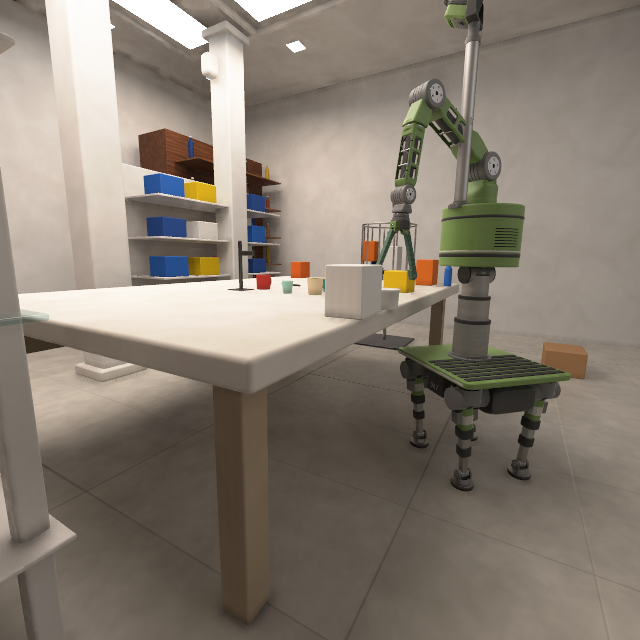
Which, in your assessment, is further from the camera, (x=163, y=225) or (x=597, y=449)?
(x=163, y=225)

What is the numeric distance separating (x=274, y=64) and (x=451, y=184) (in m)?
2.944

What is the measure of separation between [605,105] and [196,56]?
488.5 cm

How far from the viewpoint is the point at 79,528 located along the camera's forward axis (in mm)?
1278

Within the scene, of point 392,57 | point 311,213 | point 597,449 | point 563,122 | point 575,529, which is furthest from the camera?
point 311,213

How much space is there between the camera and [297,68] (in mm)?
4926

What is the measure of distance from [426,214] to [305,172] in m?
2.170

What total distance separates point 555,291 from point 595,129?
1.842 meters

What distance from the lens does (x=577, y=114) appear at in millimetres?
3995

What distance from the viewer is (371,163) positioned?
525.2cm

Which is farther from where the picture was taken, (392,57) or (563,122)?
(392,57)

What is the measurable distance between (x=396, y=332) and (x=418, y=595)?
383.0 centimetres

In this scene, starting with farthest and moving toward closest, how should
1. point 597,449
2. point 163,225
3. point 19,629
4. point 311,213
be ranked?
point 311,213
point 163,225
point 597,449
point 19,629

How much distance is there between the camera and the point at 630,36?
145.32 inches

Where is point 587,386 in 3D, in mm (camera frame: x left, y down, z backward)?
(-2131, 530, -2789)

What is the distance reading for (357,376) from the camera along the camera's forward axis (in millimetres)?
2957

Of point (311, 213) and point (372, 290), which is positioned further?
point (311, 213)

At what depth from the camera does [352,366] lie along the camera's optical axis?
3.229m

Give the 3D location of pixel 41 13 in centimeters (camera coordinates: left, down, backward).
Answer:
(307.4, -338.4, -386.6)

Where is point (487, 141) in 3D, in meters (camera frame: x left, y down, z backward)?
(-2.138, -2.278, -4.470)

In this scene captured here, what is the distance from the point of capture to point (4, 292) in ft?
2.303

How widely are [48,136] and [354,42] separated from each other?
149.75 inches

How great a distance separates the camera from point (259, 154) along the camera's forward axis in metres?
6.223
